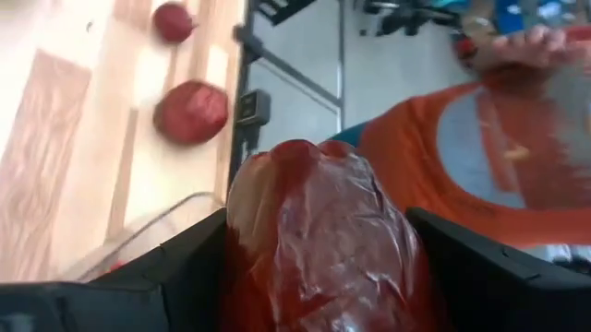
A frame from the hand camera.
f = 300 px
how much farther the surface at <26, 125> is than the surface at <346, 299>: 20.4 centimeters.
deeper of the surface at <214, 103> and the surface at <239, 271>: The surface at <214, 103>.
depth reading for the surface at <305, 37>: 211.8 centimeters.
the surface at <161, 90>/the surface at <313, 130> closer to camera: The surface at <161, 90>.
